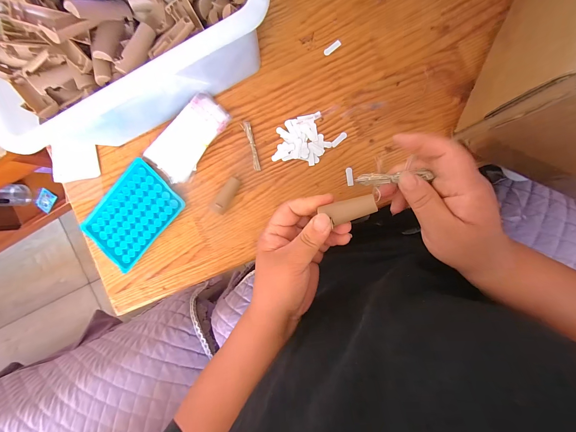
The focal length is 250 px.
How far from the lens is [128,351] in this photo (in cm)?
51.4

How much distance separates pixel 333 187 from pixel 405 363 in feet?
0.65

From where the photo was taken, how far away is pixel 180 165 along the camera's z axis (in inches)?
12.71

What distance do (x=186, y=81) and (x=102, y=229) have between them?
0.23 metres

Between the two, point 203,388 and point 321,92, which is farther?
point 321,92

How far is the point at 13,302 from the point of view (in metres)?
1.00

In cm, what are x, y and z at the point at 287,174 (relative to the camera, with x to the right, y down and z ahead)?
(-0.1, -5.4, 31.9)

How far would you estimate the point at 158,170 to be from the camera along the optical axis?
329 millimetres

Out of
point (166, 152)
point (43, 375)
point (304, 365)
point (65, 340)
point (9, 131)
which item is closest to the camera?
point (304, 365)

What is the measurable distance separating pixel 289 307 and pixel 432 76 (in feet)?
1.01

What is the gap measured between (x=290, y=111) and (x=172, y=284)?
282 mm

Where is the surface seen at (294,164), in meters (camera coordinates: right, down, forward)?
(0.008, -0.066, 0.316)

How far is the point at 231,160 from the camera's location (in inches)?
12.86

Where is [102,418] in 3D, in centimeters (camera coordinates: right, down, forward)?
(-35.5, 38.7, 47.3)

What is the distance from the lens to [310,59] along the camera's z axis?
30.7 centimetres

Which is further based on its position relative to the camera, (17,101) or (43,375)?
(43,375)

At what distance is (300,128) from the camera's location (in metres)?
0.31

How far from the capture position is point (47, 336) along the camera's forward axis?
1.05 meters

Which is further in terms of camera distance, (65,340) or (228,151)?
(65,340)

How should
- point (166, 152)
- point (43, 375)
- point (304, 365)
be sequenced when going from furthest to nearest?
point (43, 375), point (166, 152), point (304, 365)

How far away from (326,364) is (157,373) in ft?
1.48

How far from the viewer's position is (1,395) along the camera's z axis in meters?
0.59

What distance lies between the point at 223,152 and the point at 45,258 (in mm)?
1147
